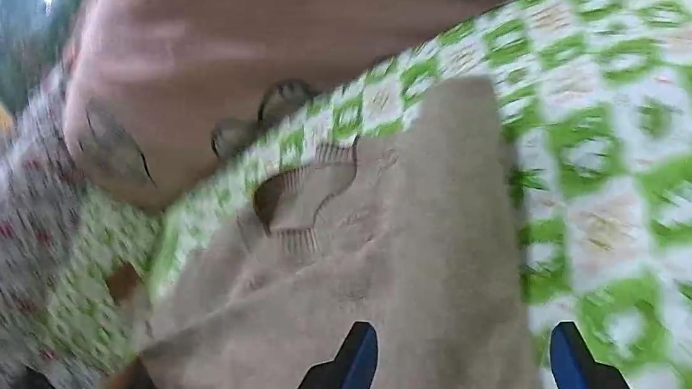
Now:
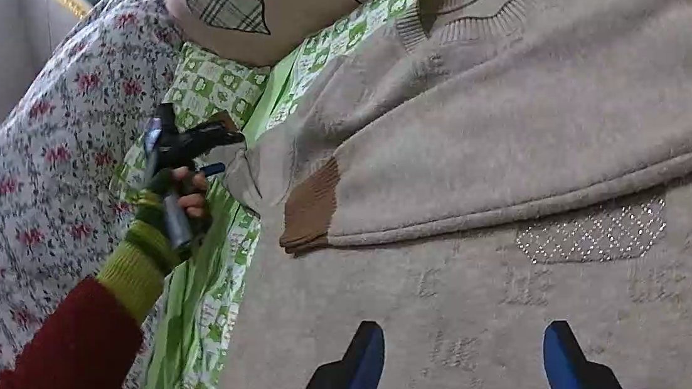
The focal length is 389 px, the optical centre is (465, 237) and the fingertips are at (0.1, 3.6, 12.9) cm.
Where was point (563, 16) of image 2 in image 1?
[363, 234]
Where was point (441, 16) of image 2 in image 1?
[279, 206]
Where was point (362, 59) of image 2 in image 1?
[211, 261]
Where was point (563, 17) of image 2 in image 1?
[364, 236]
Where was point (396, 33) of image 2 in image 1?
[240, 229]
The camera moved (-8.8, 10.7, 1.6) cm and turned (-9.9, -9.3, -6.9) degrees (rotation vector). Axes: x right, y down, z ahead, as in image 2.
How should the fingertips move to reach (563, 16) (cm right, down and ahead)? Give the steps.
Match in image 1: (363, 234)
Lens distortion: too large to triangulate
Estimated depth ~ 23.0 cm
Right of the camera ~ 6.7 cm
Down from the camera ~ -15.2 cm
From the fingertips = (right, down, depth) - fingertips = (6.7, -15.2, 23.0) - (0.1, 3.6, 12.9) = (6.6, -18.8, 10.1) cm
Between the fingers? no
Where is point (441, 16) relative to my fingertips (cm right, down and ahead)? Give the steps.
Match in image 1: (279, 206)
Lens distortion: too large to triangulate
Estimated depth ~ 28.4 cm
Right of the camera ~ -1.9 cm
Down from the camera ~ -18.2 cm
From the fingertips = (right, down, depth) - fingertips = (-1.9, -18.2, 28.4) - (0.1, 3.6, 12.9) = (-2.0, -21.8, 15.5) cm
Between the fingers? no
